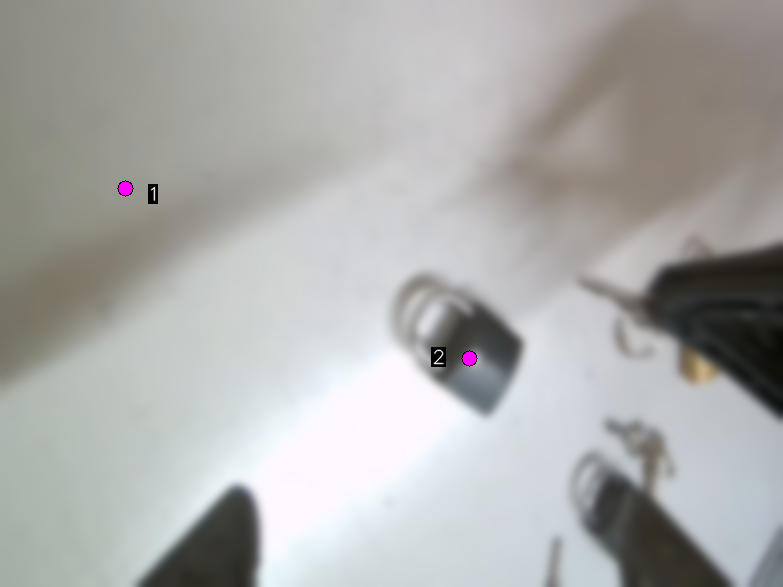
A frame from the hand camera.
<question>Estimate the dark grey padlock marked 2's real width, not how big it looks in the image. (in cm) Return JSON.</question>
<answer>{"result_cm": 3.2}</answer>
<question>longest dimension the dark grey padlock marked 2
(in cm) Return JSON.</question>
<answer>{"result_cm": 4.6}</answer>
